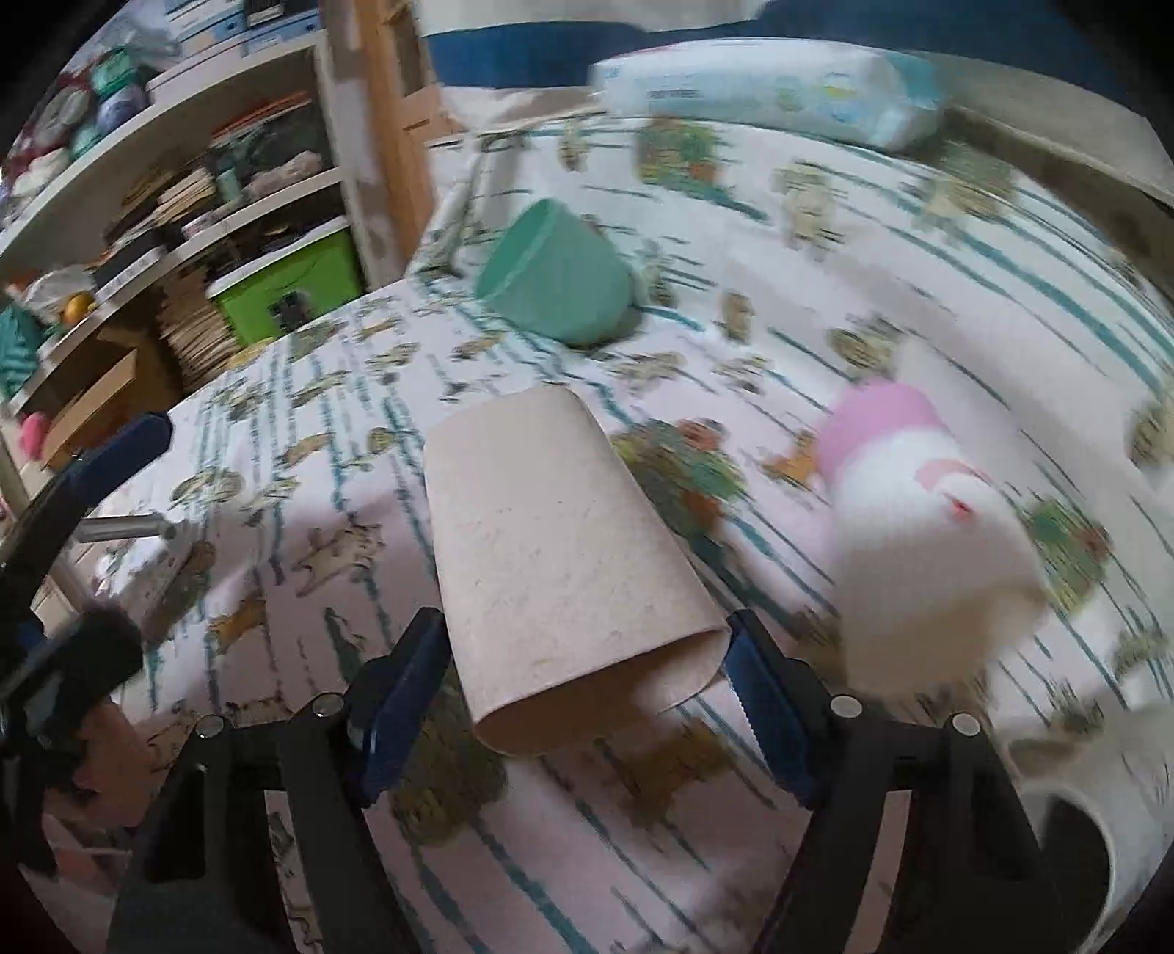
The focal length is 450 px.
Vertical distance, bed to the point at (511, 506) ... 63 mm.
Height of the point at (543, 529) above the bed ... 64 mm.
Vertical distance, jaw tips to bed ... 35 mm.
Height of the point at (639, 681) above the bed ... 24 mm.
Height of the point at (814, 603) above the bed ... 0 mm.
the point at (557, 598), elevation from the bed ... 64 mm.
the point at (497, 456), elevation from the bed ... 62 mm.
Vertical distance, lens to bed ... 156 mm.
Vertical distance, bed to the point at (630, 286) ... 24 mm.
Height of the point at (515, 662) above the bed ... 63 mm.
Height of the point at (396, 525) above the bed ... 0 mm.
